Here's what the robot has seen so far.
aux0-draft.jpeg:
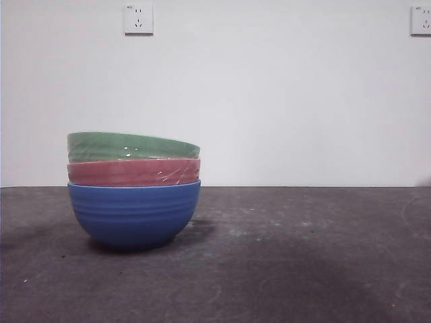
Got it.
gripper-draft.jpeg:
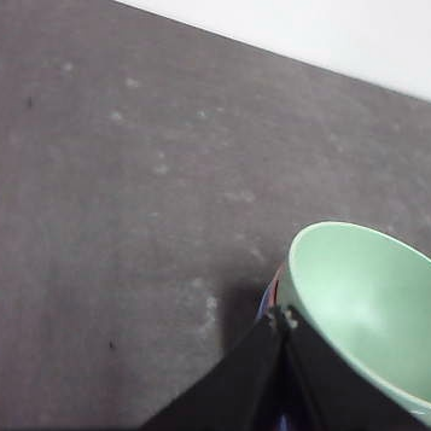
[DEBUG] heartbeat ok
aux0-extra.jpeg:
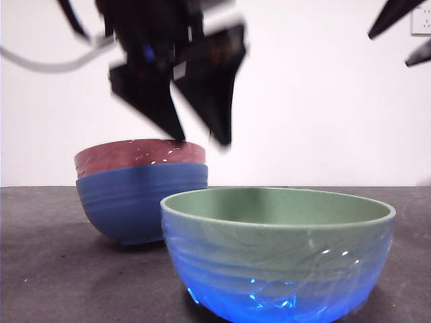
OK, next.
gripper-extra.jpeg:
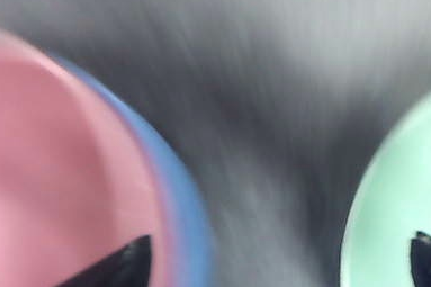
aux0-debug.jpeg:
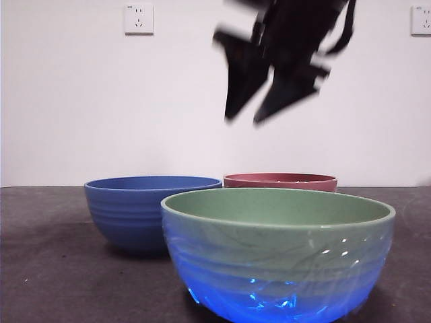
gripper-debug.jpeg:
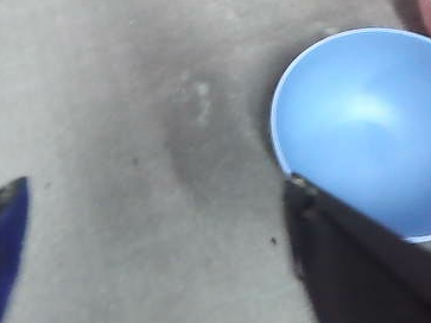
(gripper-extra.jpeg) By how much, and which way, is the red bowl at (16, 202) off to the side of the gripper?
12.2 cm left
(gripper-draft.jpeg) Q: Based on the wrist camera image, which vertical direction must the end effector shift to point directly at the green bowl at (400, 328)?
Down
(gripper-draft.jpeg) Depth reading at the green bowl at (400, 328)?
Approx. 38.9 cm
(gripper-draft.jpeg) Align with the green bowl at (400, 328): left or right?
Right
